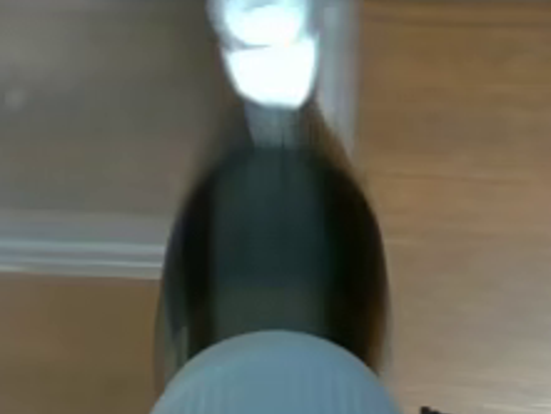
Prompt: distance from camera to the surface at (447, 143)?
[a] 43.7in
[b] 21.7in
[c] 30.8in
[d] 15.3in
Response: d

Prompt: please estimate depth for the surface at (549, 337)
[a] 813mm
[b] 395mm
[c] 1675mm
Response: b

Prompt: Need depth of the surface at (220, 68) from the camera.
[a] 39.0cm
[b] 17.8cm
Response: a

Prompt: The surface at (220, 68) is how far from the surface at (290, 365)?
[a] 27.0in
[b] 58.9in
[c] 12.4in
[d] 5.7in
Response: c

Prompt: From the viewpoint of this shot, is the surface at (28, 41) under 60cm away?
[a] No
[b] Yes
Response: b

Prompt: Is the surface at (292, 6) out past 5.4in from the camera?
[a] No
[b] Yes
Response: b

